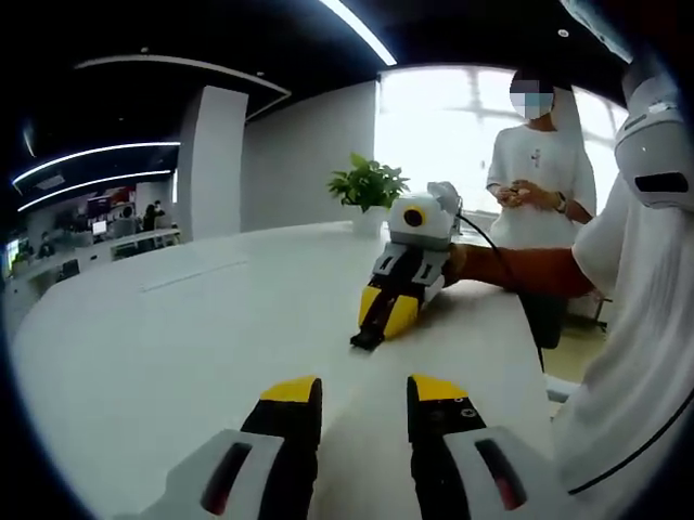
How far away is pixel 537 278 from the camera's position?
29.0 centimetres

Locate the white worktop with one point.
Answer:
(163, 348)

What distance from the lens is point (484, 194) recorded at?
1925 millimetres

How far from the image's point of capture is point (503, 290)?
355mm

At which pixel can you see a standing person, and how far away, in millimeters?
(539, 174), 592 millimeters

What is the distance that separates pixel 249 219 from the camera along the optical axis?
3.326 m

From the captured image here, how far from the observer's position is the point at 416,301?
226 mm

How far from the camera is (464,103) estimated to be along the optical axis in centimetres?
171.5

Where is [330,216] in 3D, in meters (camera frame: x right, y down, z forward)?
(-0.311, -0.659, 2.677)

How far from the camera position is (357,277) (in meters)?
0.412

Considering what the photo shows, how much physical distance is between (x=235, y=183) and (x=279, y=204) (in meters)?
0.799

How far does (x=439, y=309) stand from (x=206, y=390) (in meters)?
0.279

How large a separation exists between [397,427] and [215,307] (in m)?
0.268

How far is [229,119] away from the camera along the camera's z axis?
1.876 metres

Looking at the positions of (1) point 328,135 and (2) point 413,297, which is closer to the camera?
(2) point 413,297

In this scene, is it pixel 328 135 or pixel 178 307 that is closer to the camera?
pixel 178 307

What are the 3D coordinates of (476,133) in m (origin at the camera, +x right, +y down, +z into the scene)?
(1.217, -1.391, 1.774)

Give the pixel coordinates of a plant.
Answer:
[369, 183]

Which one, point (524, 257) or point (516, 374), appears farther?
point (524, 257)

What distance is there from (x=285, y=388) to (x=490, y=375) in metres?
0.167
